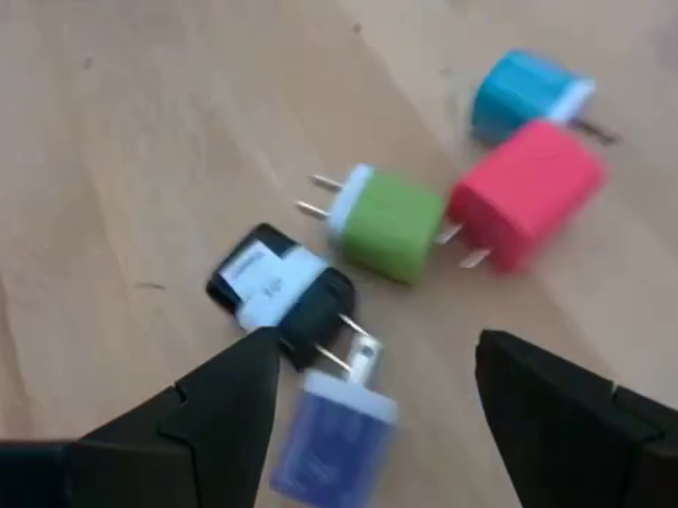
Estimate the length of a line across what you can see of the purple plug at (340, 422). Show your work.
Real span ≈ 2.6 cm
Edge pixels: (298, 408), (389, 439)
Span in pixels = √((389 - 298)² + (439 - 408)²) = 96 px
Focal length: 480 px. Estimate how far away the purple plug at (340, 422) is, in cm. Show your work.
Depth = focal length · real span / span in pixels = 480 · 2.6 / 96 = 13.0 cm
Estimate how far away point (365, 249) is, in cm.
14.9
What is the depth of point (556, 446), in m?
0.074
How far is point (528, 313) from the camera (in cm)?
15.3
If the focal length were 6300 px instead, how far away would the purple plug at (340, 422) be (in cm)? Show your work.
Depth = focal length · real span / span in pixels = 6300 · 2.6 / 96 = 170.6 cm
